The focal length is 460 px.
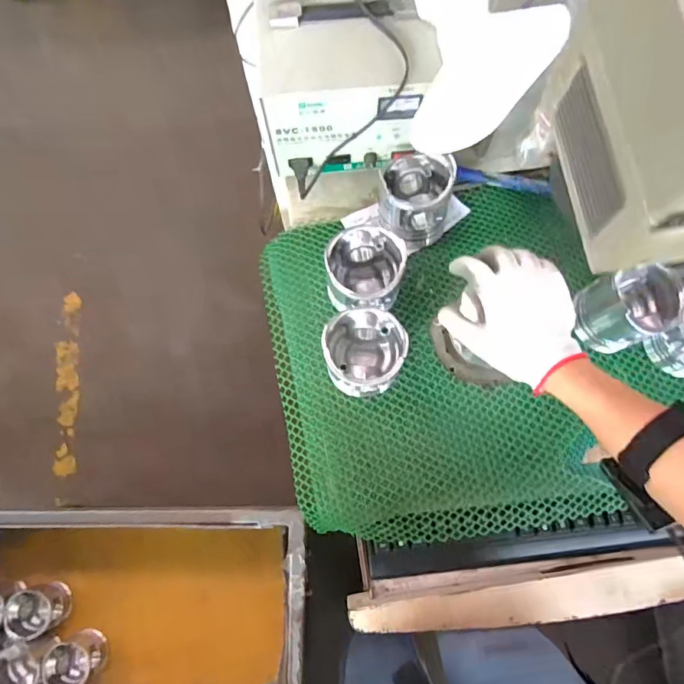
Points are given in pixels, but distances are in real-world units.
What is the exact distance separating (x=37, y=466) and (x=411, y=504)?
142.7 centimetres

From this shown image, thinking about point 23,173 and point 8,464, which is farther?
point 23,173

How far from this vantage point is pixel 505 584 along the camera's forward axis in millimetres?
582

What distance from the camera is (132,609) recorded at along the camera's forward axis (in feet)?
2.991

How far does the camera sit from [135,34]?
1.798 metres

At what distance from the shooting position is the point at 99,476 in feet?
4.311

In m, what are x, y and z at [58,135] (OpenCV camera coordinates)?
(-1.025, -0.733, 1.768)

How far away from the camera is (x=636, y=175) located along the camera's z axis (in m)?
0.207

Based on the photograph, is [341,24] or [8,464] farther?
[8,464]

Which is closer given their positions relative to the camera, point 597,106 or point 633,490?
point 597,106

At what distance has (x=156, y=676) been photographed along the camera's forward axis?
867 mm

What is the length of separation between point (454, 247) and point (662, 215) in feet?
1.417

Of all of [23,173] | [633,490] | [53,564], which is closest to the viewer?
[633,490]

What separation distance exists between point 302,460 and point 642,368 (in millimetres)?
439

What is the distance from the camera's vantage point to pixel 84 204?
1.665 meters

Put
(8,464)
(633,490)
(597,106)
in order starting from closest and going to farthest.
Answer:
(597,106)
(633,490)
(8,464)

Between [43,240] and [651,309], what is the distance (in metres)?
1.799

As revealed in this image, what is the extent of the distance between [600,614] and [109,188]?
1.815 metres

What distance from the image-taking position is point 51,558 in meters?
0.916

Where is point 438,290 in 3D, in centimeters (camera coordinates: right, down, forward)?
(12.3, -6.2, 59.7)

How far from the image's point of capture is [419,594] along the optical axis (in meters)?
0.578

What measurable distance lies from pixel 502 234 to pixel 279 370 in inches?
13.44

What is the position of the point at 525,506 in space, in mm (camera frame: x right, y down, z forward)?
(216, 196, 526)
